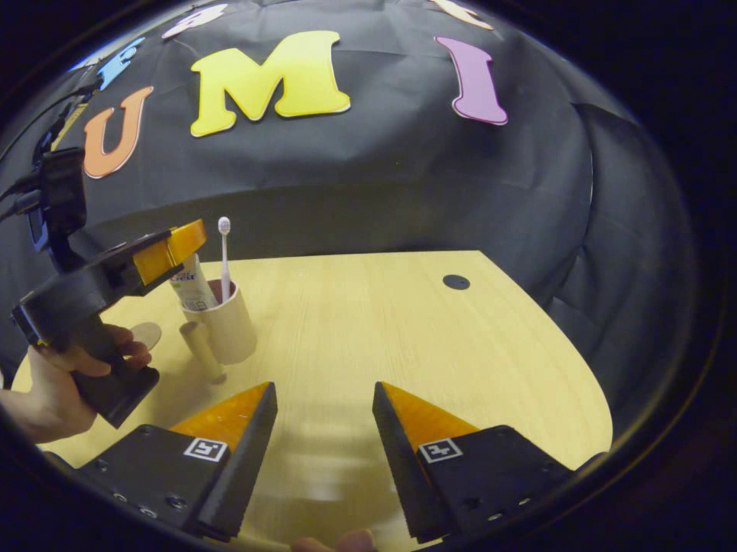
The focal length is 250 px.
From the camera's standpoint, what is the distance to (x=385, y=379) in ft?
0.877

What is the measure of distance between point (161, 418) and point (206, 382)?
86 millimetres

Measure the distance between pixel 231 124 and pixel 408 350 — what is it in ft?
1.893

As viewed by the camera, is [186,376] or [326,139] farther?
[326,139]

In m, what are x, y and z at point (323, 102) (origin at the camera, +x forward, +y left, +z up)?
(0.364, 0.066, 0.388)

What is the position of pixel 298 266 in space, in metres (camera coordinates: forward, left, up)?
(0.501, 0.146, 0.023)

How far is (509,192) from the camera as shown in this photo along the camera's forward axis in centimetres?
49.3

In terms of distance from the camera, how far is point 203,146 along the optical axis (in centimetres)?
37.3

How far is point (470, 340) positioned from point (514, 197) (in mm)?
421

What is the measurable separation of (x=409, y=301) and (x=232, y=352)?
28.2 cm

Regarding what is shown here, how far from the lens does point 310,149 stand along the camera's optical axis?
0.412 m

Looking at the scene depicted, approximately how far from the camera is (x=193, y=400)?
0.648 ft

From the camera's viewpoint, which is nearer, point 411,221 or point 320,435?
point 320,435

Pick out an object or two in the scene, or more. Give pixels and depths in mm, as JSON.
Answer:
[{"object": "toothpaste", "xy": [192, 284], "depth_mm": 203}, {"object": "coaster", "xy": [145, 334], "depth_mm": 271}]

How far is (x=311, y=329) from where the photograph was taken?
1.109ft

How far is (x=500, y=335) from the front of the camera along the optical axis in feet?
1.092

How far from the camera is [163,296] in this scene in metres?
0.376
